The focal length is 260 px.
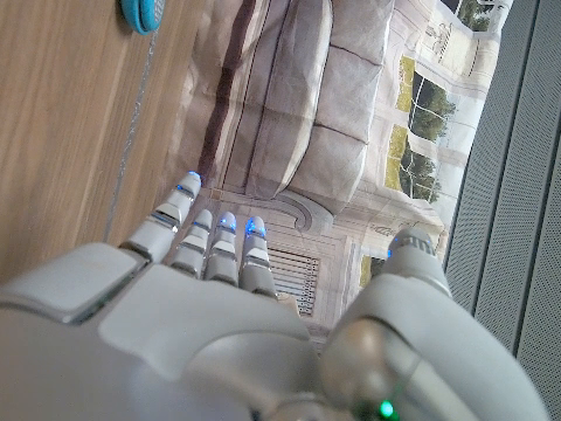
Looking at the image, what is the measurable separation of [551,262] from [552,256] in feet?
0.076

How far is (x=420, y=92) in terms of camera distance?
0.797 meters

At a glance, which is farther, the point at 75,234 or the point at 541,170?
the point at 541,170

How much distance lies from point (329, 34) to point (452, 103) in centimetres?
42.8

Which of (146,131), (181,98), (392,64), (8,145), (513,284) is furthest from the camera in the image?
(513,284)

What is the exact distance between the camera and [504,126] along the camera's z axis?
1.496m

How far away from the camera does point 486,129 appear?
1487 mm

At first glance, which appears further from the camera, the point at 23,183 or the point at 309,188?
the point at 309,188

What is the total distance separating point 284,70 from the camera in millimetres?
624

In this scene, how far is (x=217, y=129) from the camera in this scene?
0.594 meters

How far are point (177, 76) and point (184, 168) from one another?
175mm

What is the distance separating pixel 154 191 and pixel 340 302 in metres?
0.529

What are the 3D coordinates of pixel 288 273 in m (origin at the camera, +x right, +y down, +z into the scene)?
(0.015, 0.149, 0.674)

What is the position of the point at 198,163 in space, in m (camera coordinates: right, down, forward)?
(-0.190, -0.099, 0.579)

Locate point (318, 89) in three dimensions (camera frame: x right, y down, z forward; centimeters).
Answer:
(8.3, -25.8, 63.1)

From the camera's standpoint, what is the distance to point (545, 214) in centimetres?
130.4

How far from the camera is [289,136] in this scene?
607 millimetres

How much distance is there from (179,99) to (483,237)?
61.31 inches

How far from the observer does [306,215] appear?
2.234 feet

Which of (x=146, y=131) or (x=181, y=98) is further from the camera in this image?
(x=181, y=98)

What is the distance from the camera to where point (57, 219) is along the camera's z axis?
0.213 m

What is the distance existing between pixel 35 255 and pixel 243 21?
0.636 metres

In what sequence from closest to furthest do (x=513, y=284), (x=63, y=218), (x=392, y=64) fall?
1. (x=63, y=218)
2. (x=392, y=64)
3. (x=513, y=284)
